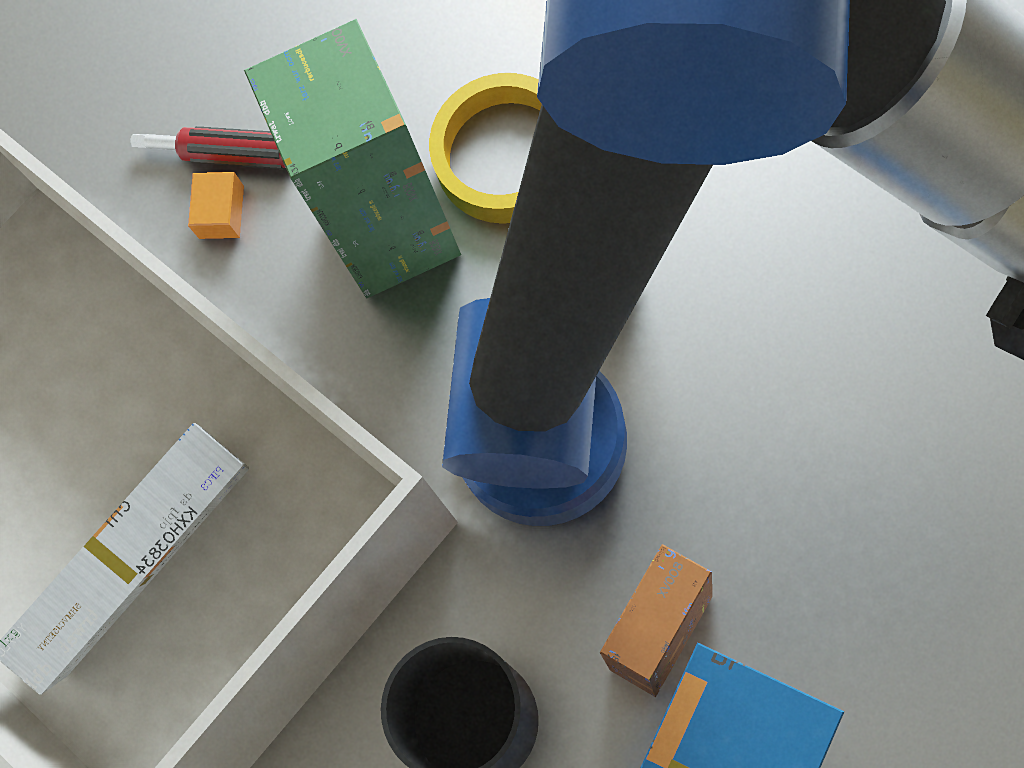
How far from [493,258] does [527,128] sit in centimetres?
9.3

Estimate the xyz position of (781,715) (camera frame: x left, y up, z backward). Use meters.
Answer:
(-0.118, -0.145, -0.672)

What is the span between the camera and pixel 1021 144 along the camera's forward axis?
0.498 m

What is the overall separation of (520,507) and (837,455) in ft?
0.632

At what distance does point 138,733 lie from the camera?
91.7 cm

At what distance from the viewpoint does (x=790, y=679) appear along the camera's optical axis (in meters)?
0.881

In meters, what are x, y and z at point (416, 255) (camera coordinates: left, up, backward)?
(0.059, 0.080, -0.955)

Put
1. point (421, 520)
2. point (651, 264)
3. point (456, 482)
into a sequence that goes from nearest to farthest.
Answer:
point (651, 264)
point (421, 520)
point (456, 482)

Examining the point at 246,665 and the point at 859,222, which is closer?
the point at 246,665

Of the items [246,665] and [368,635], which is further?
[368,635]

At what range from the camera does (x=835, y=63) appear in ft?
1.239

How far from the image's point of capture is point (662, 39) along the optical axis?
37.0 cm

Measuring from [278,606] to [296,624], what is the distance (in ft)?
0.415

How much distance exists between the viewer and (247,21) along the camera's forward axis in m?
1.054

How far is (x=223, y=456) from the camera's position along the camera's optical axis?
34.14 inches

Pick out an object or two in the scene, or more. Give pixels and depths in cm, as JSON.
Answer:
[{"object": "block", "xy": [216, 205], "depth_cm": 98.9}]

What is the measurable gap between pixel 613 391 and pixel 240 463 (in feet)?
0.728

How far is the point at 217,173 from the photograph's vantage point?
3.266ft
